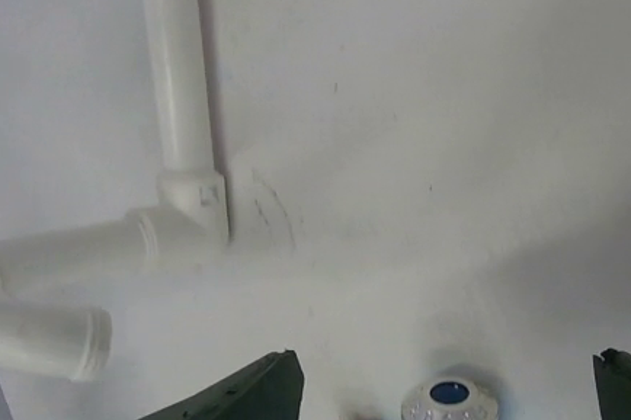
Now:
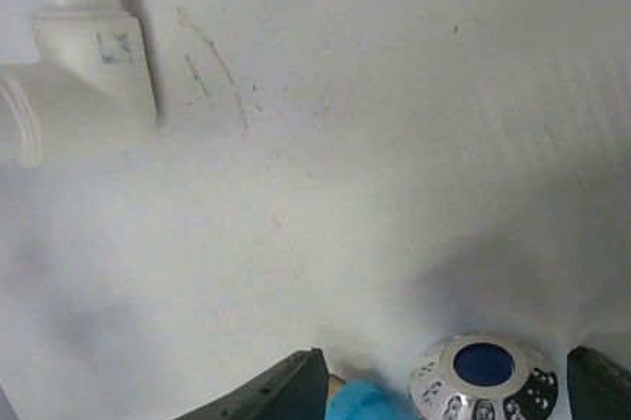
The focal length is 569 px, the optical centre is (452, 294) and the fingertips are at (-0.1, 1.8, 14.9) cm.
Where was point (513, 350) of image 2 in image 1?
[469, 385]
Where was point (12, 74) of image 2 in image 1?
[145, 213]
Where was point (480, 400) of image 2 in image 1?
[446, 412]
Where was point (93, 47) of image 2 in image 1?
[196, 195]
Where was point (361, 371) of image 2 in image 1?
[368, 419]
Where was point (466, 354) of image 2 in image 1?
[438, 388]
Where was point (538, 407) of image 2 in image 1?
[484, 417]
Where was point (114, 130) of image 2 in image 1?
[201, 248]
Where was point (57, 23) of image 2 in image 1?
[174, 181]
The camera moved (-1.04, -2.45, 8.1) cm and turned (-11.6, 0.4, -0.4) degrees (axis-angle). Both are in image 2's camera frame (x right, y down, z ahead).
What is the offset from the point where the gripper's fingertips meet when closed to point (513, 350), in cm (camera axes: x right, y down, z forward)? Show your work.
In image 1: (469, 385)
Lens distortion: small
Corrected for the turn = (469, 385) rotated by (11.6, -0.4, 0.4) degrees = (465, 269)
Parallax in y = 269 - 350 = -81 px
Pixels from centre = 269 - 294 = -25 px
Depth = (focal length * move down - pixels from centre * move ahead) / parallax = (569 * (-2.45) - (-25) * 8.1) / (-81) = (-1394.05 - (-202.5)) / (-81) = -1191.55 / (-81) = 14.7 cm
Right of the camera = (x - centre x) * depth / focal length = (513 - 452) * 14.7 / 569 = 1.6 cm
Down from the camera = (y - centre y) * depth / focal length = (350 - 294) * 14.7 / 569 = 1.4 cm
From the fingertips = (right, down, depth) - fingertips = (1.6, 1.4, 14.7) - (-0.1, 1.8, 14.9) = (1.7, -0.4, -0.2) cm
Between the fingers? yes
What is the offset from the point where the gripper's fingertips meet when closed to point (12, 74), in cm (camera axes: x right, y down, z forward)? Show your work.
In image 1: (145, 213)
Lens distortion: small
Corrected for the turn = (145, 213) rotated by (11.6, -0.4, 0.4) degrees = (125, 87)
Parallax in x = 125 - 12 = 113 px
Pixels from centre = 125 - 452 = -327 px
Depth = (focal length * move right - pixels from centre * move ahead) / parallax = (569 * (-1.04) - (-327) * 8.1) / 113 = (-591.76 - (-2648.7)) / 113 = 2056.94 / 113 = 18.2 cm
Right of the camera ~ -14.3 cm
Down from the camera ~ -7.1 cm
From the fingertips = (right, down, depth) - fingertips = (-14.3, -7.1, 18.2) - (-0.1, 1.8, 14.9) = (-14.2, -8.9, 3.3) cm
Between the fingers? no
